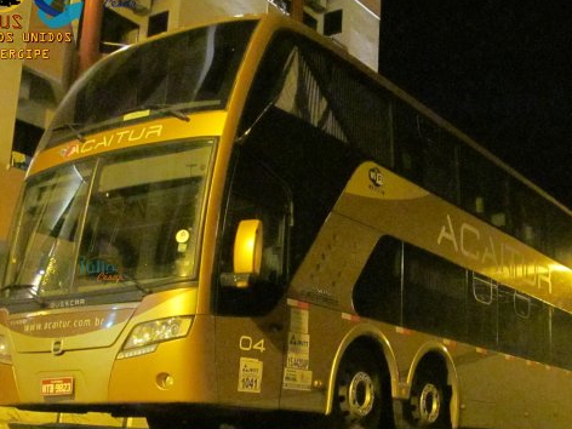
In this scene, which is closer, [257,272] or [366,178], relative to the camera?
[257,272]

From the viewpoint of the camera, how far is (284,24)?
8292mm

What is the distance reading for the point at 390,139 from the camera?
32.0 ft

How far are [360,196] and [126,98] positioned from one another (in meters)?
2.66

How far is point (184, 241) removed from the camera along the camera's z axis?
23.6 ft

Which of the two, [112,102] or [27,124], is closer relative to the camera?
[112,102]

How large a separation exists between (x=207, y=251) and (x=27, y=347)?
2120mm

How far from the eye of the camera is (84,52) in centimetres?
1929

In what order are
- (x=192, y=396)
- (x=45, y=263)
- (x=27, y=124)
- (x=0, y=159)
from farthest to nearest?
(x=27, y=124) > (x=0, y=159) > (x=45, y=263) > (x=192, y=396)

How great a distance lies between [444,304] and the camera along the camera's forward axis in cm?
1031

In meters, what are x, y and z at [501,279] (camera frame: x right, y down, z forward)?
(3.12, 0.94, 11.73)

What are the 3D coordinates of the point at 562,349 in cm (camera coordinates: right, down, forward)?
(466, 227, 1356)

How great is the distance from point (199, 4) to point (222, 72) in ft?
49.4

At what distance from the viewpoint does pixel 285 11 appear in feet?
89.8

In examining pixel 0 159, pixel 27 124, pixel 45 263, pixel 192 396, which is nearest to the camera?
pixel 192 396

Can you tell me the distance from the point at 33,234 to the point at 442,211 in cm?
504

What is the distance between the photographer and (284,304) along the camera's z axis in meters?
7.58

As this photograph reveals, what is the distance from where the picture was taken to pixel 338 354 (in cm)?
815

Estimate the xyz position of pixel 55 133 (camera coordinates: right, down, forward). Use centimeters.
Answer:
(-248, -86, 892)

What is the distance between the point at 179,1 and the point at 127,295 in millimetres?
15976

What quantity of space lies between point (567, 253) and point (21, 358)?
10029mm

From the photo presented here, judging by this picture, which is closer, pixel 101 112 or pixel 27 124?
pixel 101 112

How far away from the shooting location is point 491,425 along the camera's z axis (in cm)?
1108
